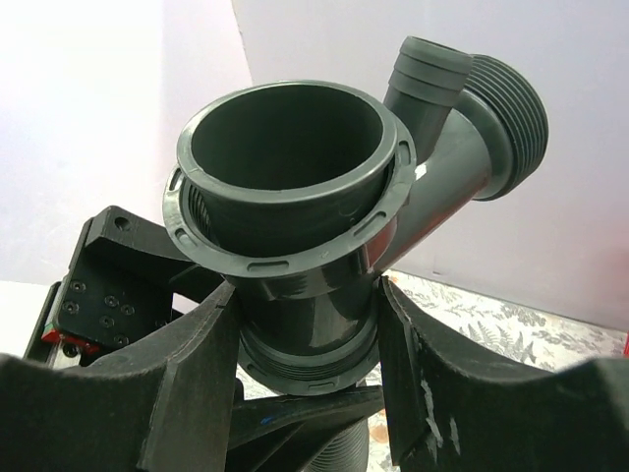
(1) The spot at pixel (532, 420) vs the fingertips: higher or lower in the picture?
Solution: lower
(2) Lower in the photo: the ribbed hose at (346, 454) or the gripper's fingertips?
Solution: the ribbed hose at (346, 454)
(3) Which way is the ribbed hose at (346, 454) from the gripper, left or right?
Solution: right
